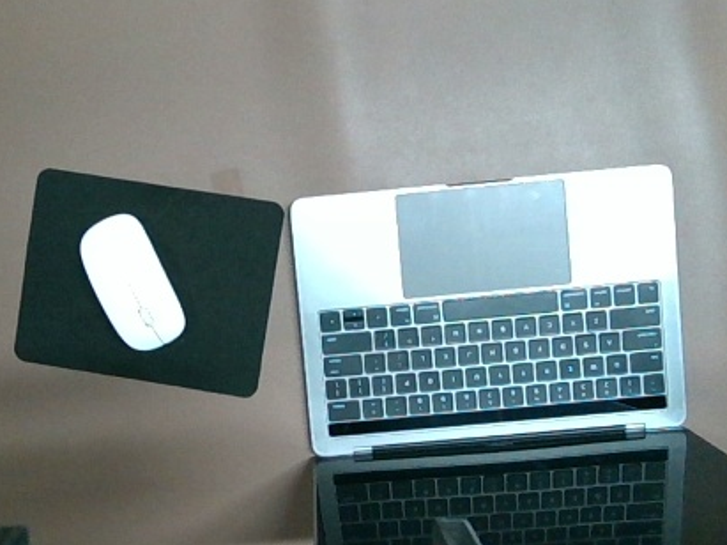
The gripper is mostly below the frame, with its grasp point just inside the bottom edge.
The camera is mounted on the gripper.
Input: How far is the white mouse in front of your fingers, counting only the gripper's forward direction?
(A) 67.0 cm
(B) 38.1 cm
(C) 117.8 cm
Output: (B)
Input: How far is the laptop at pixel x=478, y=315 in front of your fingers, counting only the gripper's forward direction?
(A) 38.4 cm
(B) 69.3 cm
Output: (A)
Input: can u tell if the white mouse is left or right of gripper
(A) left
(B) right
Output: (A)
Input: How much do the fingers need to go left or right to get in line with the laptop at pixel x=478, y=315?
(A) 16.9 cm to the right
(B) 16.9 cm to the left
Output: (A)
